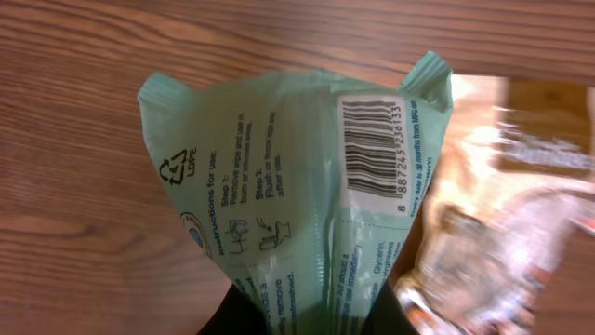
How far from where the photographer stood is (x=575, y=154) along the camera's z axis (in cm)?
22.2

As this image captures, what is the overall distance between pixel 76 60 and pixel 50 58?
0.017m

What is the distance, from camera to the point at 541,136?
0.725ft

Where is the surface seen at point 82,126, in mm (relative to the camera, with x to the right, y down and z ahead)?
(-155, -31, 214)

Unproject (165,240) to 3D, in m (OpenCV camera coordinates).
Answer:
(-0.107, 0.058, 0.241)

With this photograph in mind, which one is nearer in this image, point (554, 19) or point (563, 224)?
point (554, 19)

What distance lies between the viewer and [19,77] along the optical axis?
203 millimetres

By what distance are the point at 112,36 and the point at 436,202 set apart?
260 millimetres

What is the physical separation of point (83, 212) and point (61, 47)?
0.119 m

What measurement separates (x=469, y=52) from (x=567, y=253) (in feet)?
0.667

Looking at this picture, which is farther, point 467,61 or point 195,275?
point 195,275

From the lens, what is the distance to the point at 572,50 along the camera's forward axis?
22.0cm

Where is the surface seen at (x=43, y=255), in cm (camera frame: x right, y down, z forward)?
(-20.5, 6.9, 23.9)

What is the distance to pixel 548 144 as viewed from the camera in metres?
0.221

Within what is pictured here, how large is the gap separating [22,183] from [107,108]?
89 millimetres

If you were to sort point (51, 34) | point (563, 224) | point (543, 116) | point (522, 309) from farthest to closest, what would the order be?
1. point (522, 309)
2. point (563, 224)
3. point (543, 116)
4. point (51, 34)

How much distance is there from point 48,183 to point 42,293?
0.099m

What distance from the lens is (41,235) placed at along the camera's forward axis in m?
0.235

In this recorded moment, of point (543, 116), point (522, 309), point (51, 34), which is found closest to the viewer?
point (51, 34)

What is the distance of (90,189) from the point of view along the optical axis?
227mm

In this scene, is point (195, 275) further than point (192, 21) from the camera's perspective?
Yes

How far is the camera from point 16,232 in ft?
0.763

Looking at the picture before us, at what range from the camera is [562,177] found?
22.7 centimetres
